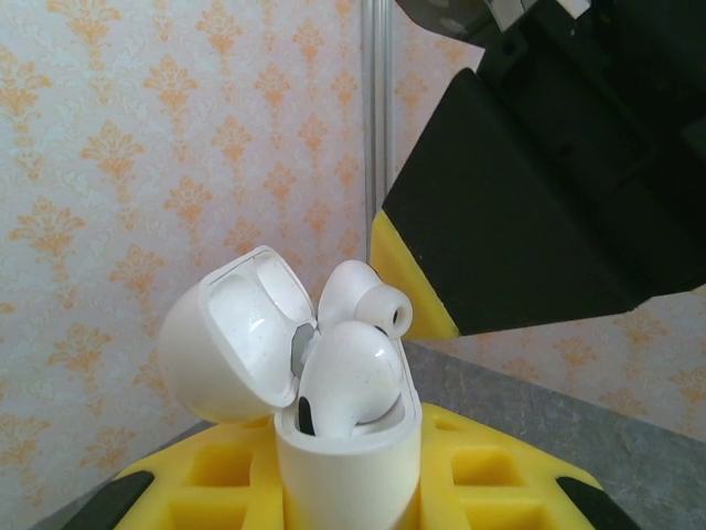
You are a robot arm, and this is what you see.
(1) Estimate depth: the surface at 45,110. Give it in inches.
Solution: Around 14.6 inches
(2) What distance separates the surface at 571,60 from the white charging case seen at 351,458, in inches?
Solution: Around 3.0 inches
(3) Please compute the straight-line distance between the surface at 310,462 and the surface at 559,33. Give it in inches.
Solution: Around 3.2 inches
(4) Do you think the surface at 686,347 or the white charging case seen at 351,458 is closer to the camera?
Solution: The white charging case seen at 351,458
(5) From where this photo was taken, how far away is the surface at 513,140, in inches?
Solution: Around 3.2 inches
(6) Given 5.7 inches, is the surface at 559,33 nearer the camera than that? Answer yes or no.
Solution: Yes
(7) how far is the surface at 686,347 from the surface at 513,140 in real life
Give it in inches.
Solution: Around 24.4 inches
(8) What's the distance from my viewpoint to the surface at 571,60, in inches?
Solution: Around 3.0 inches
